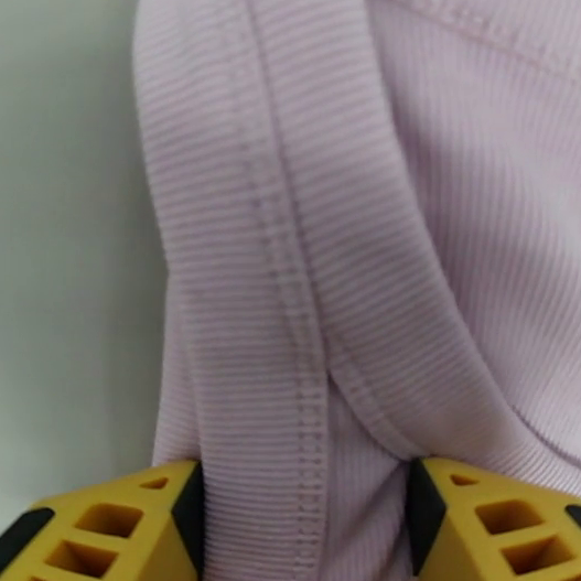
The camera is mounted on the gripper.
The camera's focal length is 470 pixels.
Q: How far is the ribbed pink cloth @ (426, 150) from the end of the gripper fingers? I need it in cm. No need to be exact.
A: 7 centimetres.
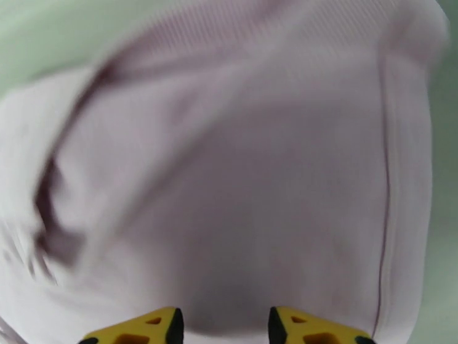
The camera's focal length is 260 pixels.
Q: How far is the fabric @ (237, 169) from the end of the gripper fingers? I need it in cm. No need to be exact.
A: 6 centimetres.
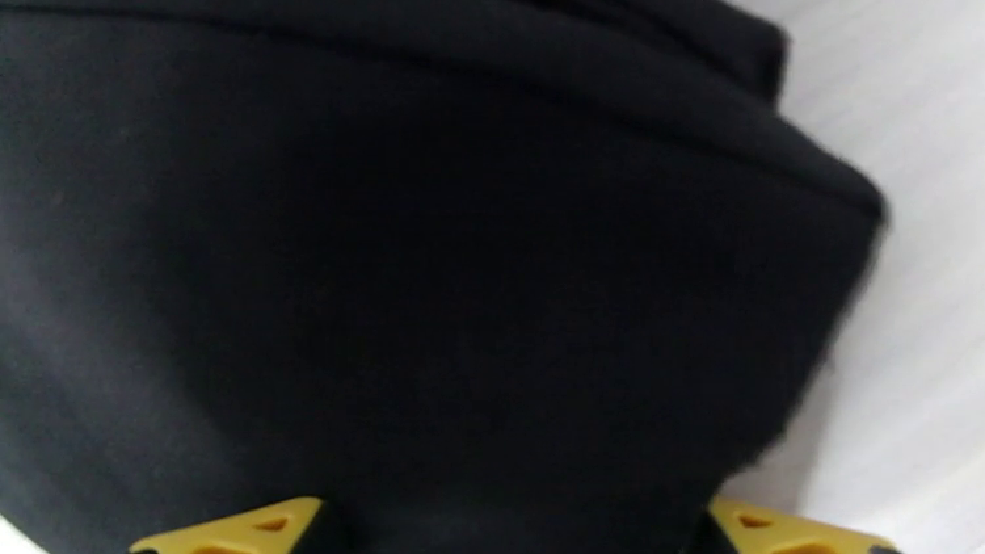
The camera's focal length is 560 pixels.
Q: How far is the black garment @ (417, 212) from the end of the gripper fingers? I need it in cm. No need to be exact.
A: 6 centimetres.
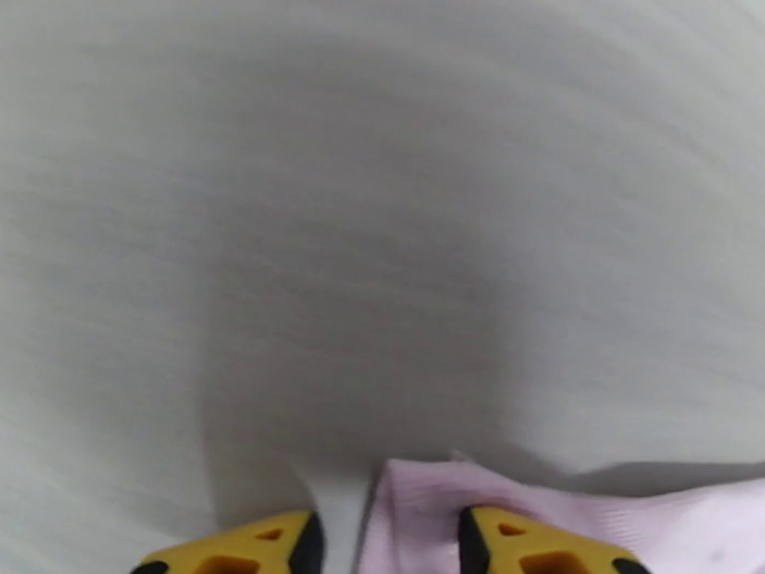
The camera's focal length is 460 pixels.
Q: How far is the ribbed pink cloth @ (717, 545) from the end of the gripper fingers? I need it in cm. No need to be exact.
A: 13 centimetres.
